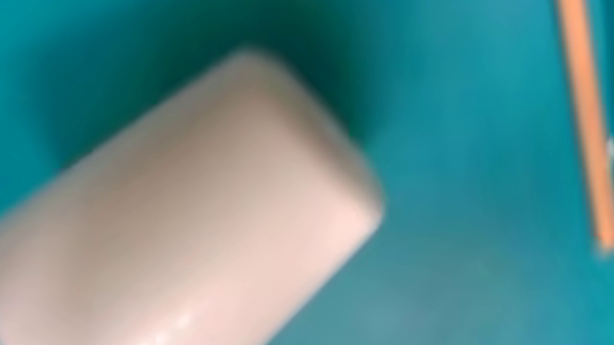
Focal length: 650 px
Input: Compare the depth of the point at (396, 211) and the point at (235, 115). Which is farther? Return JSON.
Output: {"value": "point at (396, 211)"}
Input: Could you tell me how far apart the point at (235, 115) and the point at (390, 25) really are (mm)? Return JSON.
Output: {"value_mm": 65}
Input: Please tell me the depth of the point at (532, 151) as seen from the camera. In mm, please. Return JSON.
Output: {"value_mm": 197}
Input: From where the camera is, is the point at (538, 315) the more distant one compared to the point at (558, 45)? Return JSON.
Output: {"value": true}
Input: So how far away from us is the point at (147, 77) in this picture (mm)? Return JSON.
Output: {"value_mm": 199}
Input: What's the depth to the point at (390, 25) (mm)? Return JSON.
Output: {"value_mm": 189}
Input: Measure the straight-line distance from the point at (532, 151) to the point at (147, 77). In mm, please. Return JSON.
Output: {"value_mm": 119}
